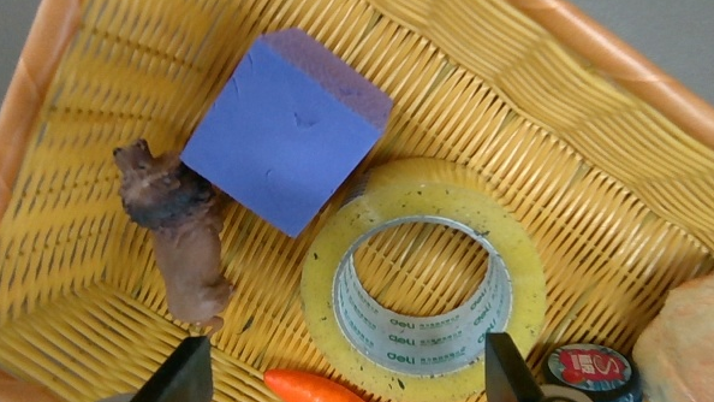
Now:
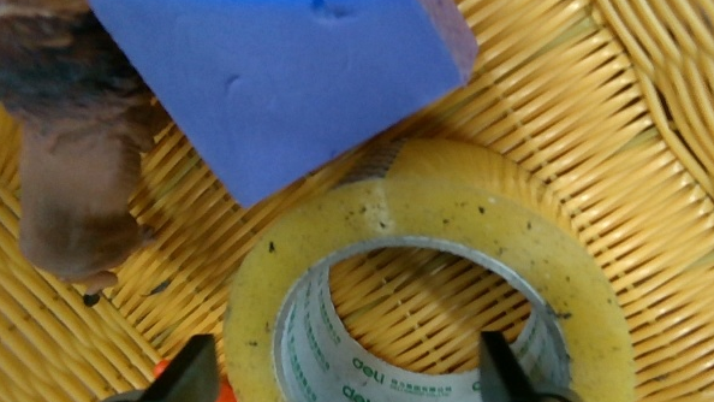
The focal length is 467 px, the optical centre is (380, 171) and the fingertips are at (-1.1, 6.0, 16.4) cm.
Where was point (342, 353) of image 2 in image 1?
[382, 318]
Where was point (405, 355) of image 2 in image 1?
[424, 307]
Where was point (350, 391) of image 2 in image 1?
[394, 337]
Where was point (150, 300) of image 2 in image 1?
[244, 335]
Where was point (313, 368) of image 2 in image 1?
[365, 328]
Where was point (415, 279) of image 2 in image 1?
[410, 255]
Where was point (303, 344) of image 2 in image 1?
[354, 314]
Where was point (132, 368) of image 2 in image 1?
[248, 386]
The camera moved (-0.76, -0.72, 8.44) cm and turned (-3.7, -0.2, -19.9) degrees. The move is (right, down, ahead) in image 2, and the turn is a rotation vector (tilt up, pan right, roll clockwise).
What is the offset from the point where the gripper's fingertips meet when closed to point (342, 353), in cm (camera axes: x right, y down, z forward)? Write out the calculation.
Match in image 1: (382, 318)
Lens distortion: small
Without the rotation = (382, 318) rotated by (3.7, 0.2, 19.9) degrees = (339, 278)
Shift in y = 278 - 353 = -75 px
Pixels from centre = 278 - 171 = 107 px
Depth = (focal length * move down - pixels from centre * move ahead) / shift = (467 * (-0.72) - 107 * 8.44) / (-75) = (-336.24 - 903.08) / (-75) = -1239.32 / (-75) = 16.5 cm
Right of the camera = (x - centre x) * depth / focal length = (342 - 380) * 16.5 / 467 = -1.3 cm
Down from the camera = (y - centre y) * depth / focal length = (353 - 171) * 16.5 / 467 = 6.4 cm
From the fingertips = (right, down, depth) - fingertips = (-1.3, 6.4, 16.5) - (-1.1, 6.0, 16.4) = (-0.2, 0.4, 0.1) cm
Between the fingers? yes
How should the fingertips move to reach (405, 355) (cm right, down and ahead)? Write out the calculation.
Match in image 1: (424, 307)
Lens distortion: small
Without the rotation = (424, 307) rotated by (3.7, 0.2, 19.9) degrees = (382, 282)
Shift in y = 282 - 355 = -73 px
Pixels from centre = 282 - 171 = 111 px
Depth = (focal length * move down - pixels from centre * move ahead) / shift = (467 * (-0.72) - 111 * 8.44) / (-73) = (-336.24 - 936.84) / (-73) = -1273.08 / (-73) = 17.4 cm
Right of the camera = (x - centre x) * depth / focal length = (405 - 380) * 17.4 / 467 = 0.9 cm
Down from the camera = (y - centre y) * depth / focal length = (355 - 171) * 17.4 / 467 = 6.9 cm
From the fingertips = (right, down, depth) - fingertips = (0.9, 6.9, 17.4) - (-1.1, 6.0, 16.4) = (2.0, 0.9, 1.0) cm
Between the fingers? maybe
